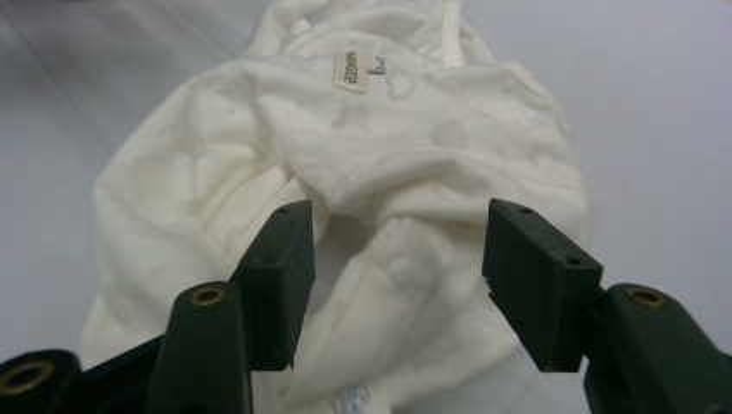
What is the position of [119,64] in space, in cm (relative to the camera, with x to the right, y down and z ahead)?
(-15.2, -8.9, 23.1)

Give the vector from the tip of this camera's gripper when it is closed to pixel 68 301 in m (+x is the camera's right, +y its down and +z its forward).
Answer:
(-0.133, 0.031, 0.043)

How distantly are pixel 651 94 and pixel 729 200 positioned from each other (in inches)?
3.00

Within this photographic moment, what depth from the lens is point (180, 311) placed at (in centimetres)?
6.3

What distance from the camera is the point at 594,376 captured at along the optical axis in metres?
0.065

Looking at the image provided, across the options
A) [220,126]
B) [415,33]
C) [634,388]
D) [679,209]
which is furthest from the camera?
[415,33]

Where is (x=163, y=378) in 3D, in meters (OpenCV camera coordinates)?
(-0.027, 0.023, 0.050)

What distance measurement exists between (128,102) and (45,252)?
0.310 feet

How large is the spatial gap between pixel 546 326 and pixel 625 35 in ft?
0.888

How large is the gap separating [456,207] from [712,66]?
0.826 feet

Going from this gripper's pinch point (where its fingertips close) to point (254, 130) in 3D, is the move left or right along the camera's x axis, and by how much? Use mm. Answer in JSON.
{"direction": "left", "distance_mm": 56}

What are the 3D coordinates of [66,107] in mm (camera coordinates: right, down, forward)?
(-170, -57, 211)

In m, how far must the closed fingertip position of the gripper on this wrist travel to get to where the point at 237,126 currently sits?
0.090

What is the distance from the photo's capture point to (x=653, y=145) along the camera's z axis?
0.201 meters

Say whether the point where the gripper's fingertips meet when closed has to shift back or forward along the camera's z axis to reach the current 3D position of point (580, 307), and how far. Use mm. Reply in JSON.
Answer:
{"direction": "back", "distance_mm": 45}

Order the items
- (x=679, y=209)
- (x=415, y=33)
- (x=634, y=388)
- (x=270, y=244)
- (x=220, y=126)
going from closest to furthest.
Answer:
(x=634, y=388)
(x=270, y=244)
(x=220, y=126)
(x=679, y=209)
(x=415, y=33)

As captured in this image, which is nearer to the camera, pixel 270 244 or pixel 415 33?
pixel 270 244

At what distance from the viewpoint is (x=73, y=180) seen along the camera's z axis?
18.7cm

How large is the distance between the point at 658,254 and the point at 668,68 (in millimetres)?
141

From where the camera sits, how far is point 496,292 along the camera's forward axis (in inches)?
3.39

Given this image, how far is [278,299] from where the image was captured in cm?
7.1

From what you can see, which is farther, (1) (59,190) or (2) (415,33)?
(2) (415,33)

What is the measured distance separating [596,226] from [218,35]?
25.1 centimetres

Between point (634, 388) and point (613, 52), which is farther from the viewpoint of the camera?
point (613, 52)

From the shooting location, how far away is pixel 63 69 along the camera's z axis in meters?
0.227

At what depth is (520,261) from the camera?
0.077 meters

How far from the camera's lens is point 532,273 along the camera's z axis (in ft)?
0.241
